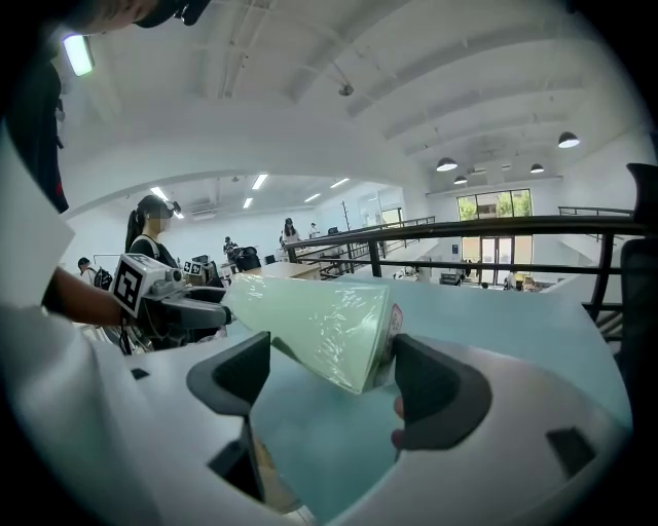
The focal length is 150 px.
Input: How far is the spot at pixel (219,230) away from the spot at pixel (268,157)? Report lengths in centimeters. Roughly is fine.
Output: It comes to 526 centimeters.
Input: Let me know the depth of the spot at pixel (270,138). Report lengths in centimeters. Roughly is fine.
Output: The spot at pixel (270,138) sits about 204 centimeters away.
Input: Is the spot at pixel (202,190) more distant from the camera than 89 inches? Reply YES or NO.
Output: YES.
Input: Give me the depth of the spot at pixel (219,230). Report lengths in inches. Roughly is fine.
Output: Maybe 227 inches.
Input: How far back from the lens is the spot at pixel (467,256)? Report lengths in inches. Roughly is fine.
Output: It's about 248 inches away.
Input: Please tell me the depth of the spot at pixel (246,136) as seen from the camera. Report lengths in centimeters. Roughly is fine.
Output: I'd estimate 180 centimeters.
